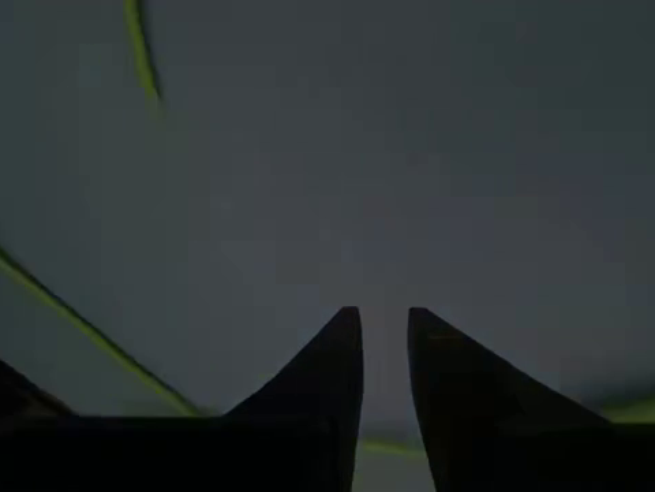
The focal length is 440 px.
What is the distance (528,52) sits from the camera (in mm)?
130

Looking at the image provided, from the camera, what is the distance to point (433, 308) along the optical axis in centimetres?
17.6

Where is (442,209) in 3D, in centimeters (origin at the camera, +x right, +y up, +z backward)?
(4.1, 1.3, -15.7)

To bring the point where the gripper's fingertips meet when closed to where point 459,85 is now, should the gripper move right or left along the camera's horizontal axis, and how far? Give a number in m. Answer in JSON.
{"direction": "right", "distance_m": 0.027}

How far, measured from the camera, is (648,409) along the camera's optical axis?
0.563 ft

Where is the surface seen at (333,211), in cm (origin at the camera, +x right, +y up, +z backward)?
(0.3, 1.3, -16.8)

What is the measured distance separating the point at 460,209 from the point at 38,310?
0.216m

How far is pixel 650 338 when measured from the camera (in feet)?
0.523

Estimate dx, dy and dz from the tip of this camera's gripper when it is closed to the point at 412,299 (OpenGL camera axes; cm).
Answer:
(1.9, -0.2, -6.8)

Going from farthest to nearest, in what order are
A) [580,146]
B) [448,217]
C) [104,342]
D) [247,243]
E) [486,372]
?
[104,342]
[247,243]
[448,217]
[580,146]
[486,372]

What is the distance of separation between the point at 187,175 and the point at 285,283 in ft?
0.192

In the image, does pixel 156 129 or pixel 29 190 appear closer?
pixel 156 129

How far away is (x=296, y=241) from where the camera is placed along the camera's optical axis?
17.8 cm

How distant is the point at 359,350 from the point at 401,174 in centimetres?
8.7

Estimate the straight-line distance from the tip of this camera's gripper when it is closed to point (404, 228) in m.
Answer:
0.063

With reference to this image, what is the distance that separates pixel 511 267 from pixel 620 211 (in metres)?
0.040

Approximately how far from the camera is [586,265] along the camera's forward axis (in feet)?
0.503

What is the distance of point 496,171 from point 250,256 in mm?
101

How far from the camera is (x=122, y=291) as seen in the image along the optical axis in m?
0.212

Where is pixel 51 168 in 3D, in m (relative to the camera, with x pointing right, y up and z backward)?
(-0.116, 0.032, -0.190)

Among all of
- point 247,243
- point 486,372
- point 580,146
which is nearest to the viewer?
point 486,372

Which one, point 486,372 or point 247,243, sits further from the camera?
point 247,243

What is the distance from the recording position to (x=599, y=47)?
125 mm

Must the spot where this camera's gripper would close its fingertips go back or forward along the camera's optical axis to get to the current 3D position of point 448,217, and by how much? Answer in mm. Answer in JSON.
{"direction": "forward", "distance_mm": 50}

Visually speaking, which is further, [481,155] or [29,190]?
[29,190]

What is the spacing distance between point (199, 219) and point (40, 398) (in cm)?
17.8

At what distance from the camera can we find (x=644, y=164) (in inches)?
5.31
